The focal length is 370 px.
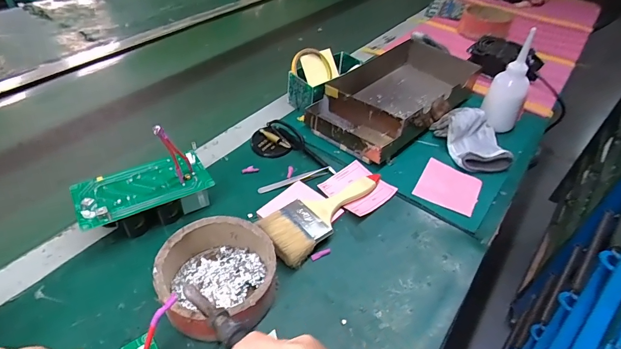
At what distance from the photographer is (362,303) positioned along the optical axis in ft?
1.358

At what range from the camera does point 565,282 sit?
816 mm

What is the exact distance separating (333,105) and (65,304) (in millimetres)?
465

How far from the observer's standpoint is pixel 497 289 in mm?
1268

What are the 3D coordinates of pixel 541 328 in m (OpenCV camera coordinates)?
(0.447, 0.298, 0.711)

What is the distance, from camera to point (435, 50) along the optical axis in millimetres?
743

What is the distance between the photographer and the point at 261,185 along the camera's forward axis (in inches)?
21.19

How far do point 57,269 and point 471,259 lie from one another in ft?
1.616

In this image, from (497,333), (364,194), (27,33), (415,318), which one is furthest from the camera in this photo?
(497,333)

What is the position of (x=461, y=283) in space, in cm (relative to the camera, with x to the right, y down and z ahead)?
(17.6, 12.7, 42.8)

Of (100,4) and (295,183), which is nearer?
(295,183)

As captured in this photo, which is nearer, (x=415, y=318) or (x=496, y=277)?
(x=415, y=318)

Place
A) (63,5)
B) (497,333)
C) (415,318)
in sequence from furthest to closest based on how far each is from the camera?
(497,333) → (63,5) → (415,318)

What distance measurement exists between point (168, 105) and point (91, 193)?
0.319 m

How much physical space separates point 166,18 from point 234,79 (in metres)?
0.370

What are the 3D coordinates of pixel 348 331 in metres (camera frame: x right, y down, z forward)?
(0.041, 0.168, 0.393)

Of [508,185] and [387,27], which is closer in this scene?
[508,185]

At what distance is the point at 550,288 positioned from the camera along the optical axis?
880 millimetres

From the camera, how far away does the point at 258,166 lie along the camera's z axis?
56.7 centimetres

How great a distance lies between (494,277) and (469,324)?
0.606ft

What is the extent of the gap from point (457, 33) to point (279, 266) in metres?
0.820

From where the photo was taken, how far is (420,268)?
450 millimetres

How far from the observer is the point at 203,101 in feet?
2.405
